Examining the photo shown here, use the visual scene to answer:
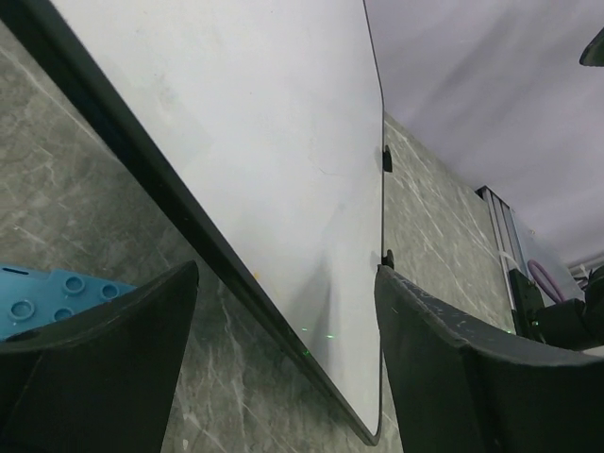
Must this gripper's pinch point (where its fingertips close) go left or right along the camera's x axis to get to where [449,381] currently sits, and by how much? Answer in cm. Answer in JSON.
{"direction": "right", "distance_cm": 3.7}

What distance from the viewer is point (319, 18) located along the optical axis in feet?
0.735

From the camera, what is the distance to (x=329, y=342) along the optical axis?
166 mm

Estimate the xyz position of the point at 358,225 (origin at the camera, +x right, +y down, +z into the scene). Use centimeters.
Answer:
(4.0, -0.3, 25.5)

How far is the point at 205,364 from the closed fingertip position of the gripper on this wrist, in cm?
10.4

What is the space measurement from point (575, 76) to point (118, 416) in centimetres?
68.6

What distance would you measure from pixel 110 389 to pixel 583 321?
0.530m

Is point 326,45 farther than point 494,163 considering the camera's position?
No

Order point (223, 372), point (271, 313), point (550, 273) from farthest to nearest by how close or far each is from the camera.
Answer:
point (550, 273)
point (223, 372)
point (271, 313)

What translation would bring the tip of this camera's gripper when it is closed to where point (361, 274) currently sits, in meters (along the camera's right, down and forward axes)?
(0.047, 0.012, 0.097)

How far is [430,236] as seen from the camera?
46.5cm

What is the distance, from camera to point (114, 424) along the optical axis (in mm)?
85

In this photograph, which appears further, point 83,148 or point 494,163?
point 494,163

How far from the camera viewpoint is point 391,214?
1.415ft

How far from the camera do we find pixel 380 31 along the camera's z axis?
53.6cm

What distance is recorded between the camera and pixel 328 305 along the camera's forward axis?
173 mm

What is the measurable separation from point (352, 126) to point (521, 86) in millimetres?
435

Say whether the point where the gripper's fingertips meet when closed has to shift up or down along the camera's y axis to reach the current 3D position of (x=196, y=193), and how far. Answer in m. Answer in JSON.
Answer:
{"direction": "up", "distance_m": 0.026}

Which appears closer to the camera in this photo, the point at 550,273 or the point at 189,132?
the point at 189,132

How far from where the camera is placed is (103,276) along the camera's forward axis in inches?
8.09

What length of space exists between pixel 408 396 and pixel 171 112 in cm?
9.9

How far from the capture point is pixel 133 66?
7.3 cm

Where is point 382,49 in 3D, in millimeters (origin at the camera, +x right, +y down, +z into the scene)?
(123, -270, 552)

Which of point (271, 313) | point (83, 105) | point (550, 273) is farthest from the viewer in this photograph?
point (550, 273)

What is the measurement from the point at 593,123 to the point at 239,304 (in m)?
0.638

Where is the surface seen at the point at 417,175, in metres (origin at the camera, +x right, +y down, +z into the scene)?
(0.169, -0.078, 0.534)

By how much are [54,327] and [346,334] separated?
142mm
